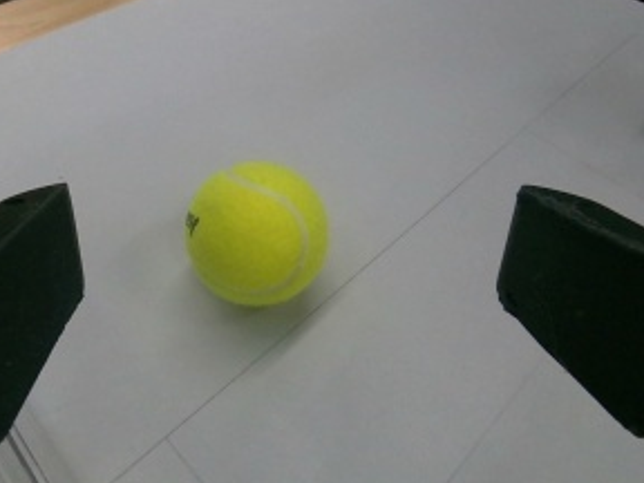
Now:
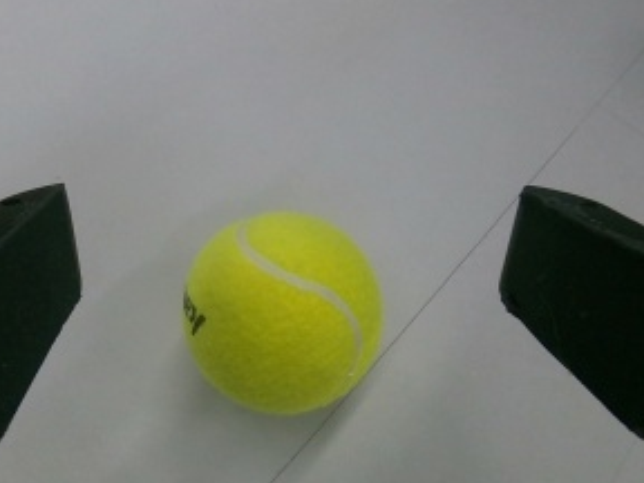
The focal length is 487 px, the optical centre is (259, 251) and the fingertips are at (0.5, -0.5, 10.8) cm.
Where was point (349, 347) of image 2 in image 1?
[297, 237]
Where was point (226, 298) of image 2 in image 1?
[213, 202]
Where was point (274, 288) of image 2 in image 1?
[245, 192]
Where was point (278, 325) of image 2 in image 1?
[247, 215]
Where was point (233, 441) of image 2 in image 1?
[218, 338]
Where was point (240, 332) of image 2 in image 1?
[221, 222]
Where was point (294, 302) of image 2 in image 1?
[258, 201]
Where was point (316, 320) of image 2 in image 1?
[272, 213]
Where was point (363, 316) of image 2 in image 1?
[308, 219]
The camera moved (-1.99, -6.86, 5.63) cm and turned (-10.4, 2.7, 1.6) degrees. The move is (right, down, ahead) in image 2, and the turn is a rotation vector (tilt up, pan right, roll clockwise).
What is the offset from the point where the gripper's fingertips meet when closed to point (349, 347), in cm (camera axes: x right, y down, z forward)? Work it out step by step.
In image 1: (297, 237)
Lens distortion: small
Corrected for the turn = (297, 237) rotated by (10.4, -2.7, -1.6) degrees = (273, 146)
Shift in y = 146 - 347 = -201 px
Pixels from centre = 146 - 251 = -105 px
Depth = (focal length × move down - pixels from centre × move ahead) / shift = (487 × (-6.86) - (-105) × 5.63) / (-201) = (-3340.82 - (-591.15)) / (-201) = -2749.67 / (-201) = 13.7 cm
Right of the camera = (x - centre x) × depth / focal length = (349 - 259) × 13.7 / 487 = 2.5 cm
Down from the camera = (y - centre y) × depth / focal length = (347 - 251) × 13.7 / 487 = 2.7 cm
From the fingertips = (right, down, depth) - fingertips = (2.5, 2.7, 13.7) - (0.5, -0.5, 10.8) = (2.0, 3.2, 2.9) cm
Between the fingers? no
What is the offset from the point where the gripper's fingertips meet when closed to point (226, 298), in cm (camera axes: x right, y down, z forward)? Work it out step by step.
In image 1: (213, 202)
Lens distortion: small
Corrected for the turn = (213, 202) rotated by (10.4, -2.7, -1.6) degrees = (185, 111)
Shift in y = 111 - 298 = -187 px
Pixels from centre = 111 - 251 = -140 px
Depth = (focal length × move down - pixels from centre × move ahead) / shift = (487 × (-6.86) - (-140) × 5.63) / (-187) = (-3340.82 - (-788.2)) / (-187) = -2552.62 / (-187) = 13.7 cm
Right of the camera = (x - centre x) × depth / focal length = (226 - 259) × 13.7 / 487 = -0.9 cm
Down from the camera = (y - centre y) × depth / focal length = (298 - 251) × 13.7 / 487 = 1.3 cm
From the fingertips = (right, down, depth) - fingertips = (-0.9, 1.3, 13.7) - (0.5, -0.5, 10.8) = (-1.4, 1.8, 2.9) cm
Between the fingers? no
